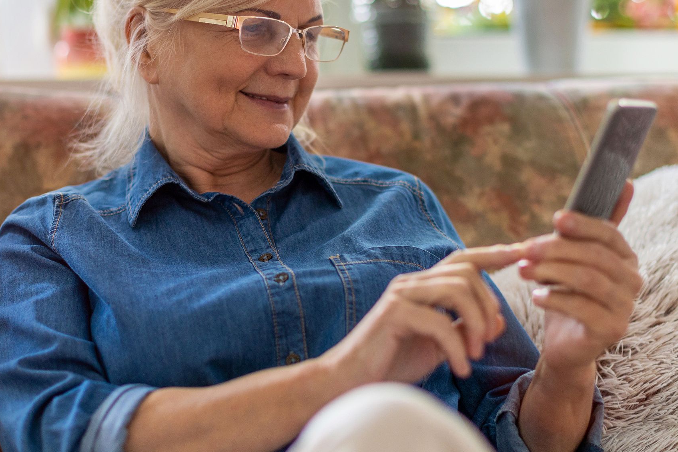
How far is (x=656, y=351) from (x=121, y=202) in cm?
71

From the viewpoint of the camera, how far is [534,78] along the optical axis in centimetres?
204

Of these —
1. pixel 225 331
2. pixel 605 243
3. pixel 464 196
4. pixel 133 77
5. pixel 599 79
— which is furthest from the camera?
pixel 599 79

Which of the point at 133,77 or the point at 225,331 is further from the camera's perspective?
the point at 133,77

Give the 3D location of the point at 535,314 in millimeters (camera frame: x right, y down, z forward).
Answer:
(265, 118, 1170)

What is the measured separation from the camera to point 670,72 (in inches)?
104

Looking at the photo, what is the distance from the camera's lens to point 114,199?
109 cm

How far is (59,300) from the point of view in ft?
3.12

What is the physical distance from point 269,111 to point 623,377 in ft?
1.84

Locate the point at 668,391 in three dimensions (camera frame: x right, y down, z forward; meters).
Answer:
(0.40, 0.20, 1.06)

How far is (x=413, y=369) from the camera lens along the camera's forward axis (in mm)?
846

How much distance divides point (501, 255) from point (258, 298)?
292 mm

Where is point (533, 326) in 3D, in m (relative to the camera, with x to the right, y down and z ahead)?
(0.26, 0.13, 1.16)

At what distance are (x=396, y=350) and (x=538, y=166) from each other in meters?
0.77

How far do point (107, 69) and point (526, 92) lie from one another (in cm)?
75

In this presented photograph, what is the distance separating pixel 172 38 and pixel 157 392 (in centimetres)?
47

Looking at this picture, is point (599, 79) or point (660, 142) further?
point (599, 79)

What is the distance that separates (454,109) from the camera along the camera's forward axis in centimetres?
149

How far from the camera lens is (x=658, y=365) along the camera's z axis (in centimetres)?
108

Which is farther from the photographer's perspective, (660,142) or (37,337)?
(660,142)

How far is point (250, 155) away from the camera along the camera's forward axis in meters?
1.17

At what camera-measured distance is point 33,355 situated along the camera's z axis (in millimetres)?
887

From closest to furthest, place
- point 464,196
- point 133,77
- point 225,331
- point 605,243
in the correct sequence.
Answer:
1. point 605,243
2. point 225,331
3. point 133,77
4. point 464,196
